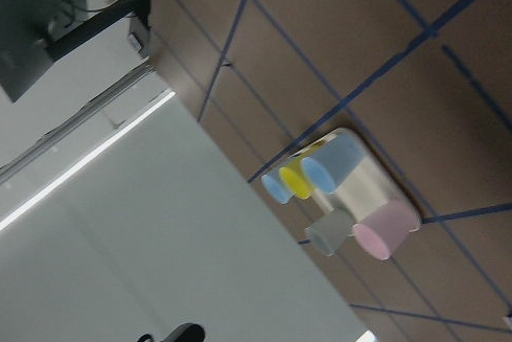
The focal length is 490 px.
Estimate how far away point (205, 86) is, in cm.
120.3
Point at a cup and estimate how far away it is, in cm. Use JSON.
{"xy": [379, 234], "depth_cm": 78.4}
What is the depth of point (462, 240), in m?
0.759
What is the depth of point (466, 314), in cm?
90.4
